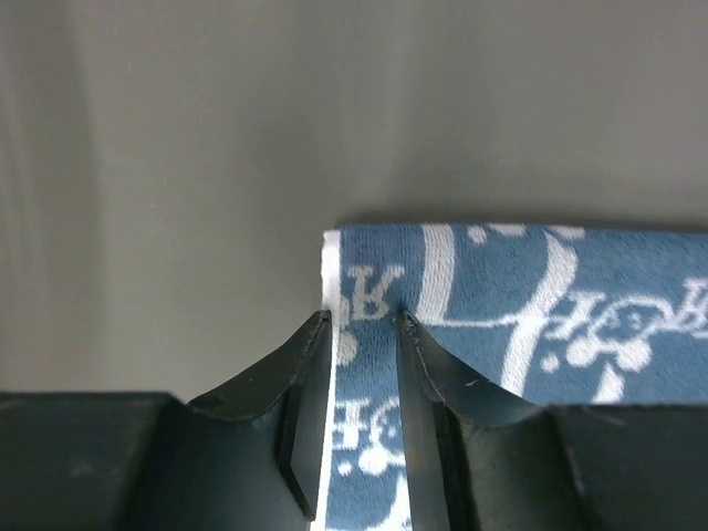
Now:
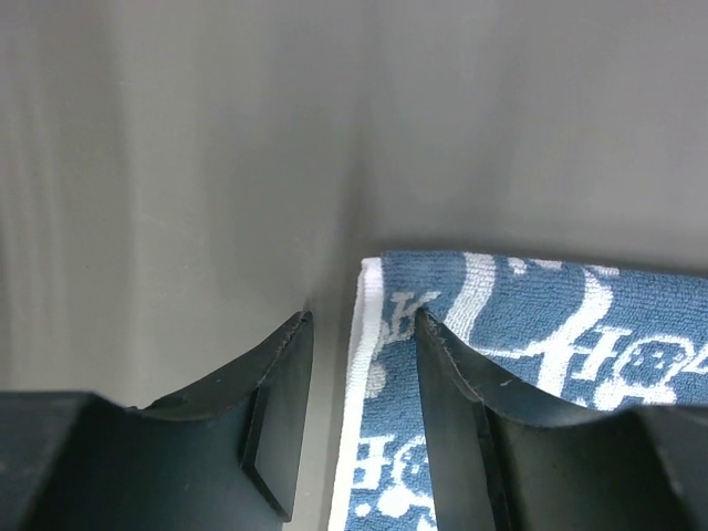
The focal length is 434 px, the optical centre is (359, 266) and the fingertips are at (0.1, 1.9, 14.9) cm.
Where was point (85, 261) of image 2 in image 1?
[55, 199]
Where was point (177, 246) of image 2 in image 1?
[141, 184]
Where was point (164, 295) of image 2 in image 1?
[133, 235]
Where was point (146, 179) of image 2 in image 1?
[104, 116]
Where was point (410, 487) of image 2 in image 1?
[388, 447]
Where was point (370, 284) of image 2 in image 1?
[331, 261]
